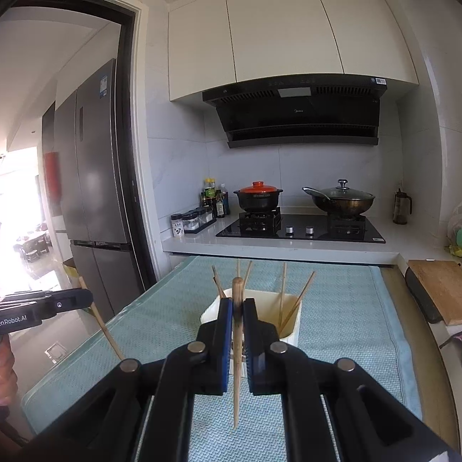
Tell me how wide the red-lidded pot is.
Approx. 20.1 cm.
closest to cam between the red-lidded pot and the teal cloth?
The teal cloth.
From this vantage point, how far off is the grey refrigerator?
Approx. 107.2 cm.
